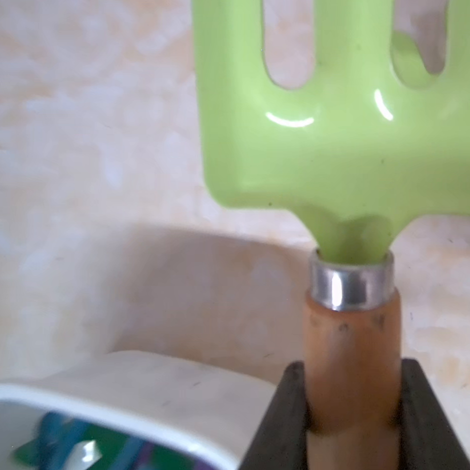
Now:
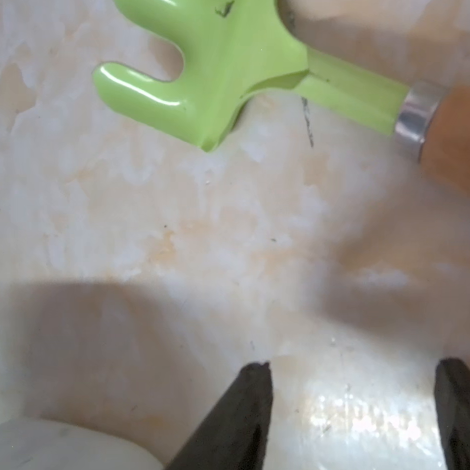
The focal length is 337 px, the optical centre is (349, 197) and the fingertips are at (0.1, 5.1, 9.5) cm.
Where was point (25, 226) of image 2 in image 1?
[174, 173]
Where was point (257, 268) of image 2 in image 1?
[431, 258]
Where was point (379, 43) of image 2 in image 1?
out of view
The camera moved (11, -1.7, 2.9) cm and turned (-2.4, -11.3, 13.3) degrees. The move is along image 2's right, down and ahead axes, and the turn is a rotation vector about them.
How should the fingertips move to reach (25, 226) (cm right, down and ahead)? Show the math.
In image 1: (174, 173)
Lens distortion: small
With the camera's turn undone = (174, 173) rotated by (2.4, 11.3, -13.3) degrees = (248, 192)
Parallax in x = 248 - 25 = 223 px
Pixels from centre = 248 - 349 = -101 px
Depth = (focal length * move right - pixels from centre * move ahead) / parallax = (337 * 11 - (-101) * 2.9) / 223 = (3707 - (-292.9)) / 223 = 3999.9 / 223 = 17.9 cm
Right of the camera = (x - centre x) * depth / focal length = (25 - 349) * 17.9 / 337 = -17.2 cm
Down from the camera = (y - centre y) * depth / focal length = (226 - 197) * 17.9 / 337 = 1.5 cm
Offset = (right, down, depth) - fingertips = (-17.2, 1.5, 17.9) - (0.1, 5.1, 9.5) = (-17.3, -3.6, 8.4) cm
Between the fingers? no
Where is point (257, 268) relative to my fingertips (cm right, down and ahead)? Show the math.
In image 1: (431, 258)
Lens distortion: small
With the camera's turn undone = (431, 258) rotated by (2.4, 11.3, -13.3) degrees = (516, 218)
Parallax in x = 516 - 257 = 259 px
Pixels from centre = 516 - 349 = 167 px
Depth = (focal length * move right - pixels from centre * move ahead) / parallax = (337 * 11 - 167 * 2.9) / 259 = (3707 - 484.3) / 259 = 3222.7 / 259 = 12.4 cm
Right of the camera = (x - centre x) * depth / focal length = (257 - 349) * 12.4 / 337 = -3.4 cm
Down from the camera = (y - centre y) * depth / focal length = (268 - 197) * 12.4 / 337 = 2.6 cm
Offset = (right, down, depth) - fingertips = (-3.4, 2.6, 12.4) - (0.1, 5.1, 9.5) = (-3.5, -2.5, 2.9) cm
Between the fingers? no
